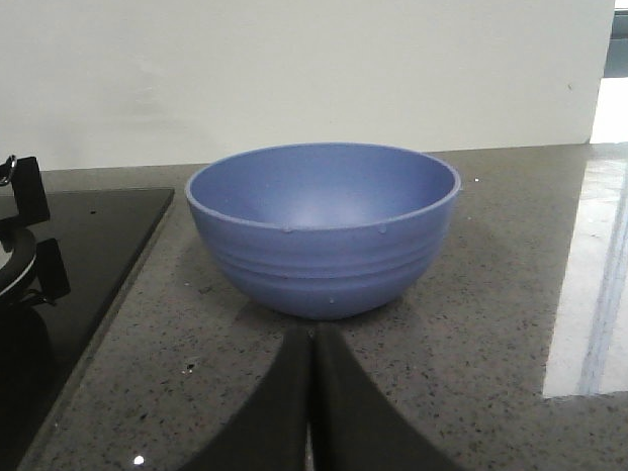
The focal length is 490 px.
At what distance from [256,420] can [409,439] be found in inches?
0.89

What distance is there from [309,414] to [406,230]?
14.0 centimetres

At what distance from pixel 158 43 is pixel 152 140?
105mm

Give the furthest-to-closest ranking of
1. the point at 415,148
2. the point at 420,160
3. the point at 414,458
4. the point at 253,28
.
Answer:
1. the point at 415,148
2. the point at 253,28
3. the point at 420,160
4. the point at 414,458

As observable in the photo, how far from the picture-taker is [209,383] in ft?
0.765

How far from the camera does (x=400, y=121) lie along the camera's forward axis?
59.7 centimetres

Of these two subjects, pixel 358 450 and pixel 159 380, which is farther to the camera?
pixel 159 380

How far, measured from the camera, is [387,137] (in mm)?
603

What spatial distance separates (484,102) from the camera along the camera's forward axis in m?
0.597

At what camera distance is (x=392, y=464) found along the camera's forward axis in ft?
0.210

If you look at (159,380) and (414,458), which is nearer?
(414,458)

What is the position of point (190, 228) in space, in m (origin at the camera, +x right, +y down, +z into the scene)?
(-0.101, -0.005, 0.405)

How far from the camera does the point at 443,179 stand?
0.283 m

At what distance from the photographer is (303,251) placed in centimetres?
21.4

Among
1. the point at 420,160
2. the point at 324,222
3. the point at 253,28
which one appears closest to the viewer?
the point at 420,160

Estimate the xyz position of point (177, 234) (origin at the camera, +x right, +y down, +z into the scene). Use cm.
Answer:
(-10.9, 0.0, 39.5)

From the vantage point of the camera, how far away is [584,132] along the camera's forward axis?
621 millimetres

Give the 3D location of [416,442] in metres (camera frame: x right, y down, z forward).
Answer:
(0.014, 0.029, 0.070)

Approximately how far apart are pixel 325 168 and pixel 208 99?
27.6cm

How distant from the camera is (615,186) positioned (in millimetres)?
460

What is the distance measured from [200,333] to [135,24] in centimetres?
39.1

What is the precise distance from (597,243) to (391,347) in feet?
0.647

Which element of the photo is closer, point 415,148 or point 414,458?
point 414,458
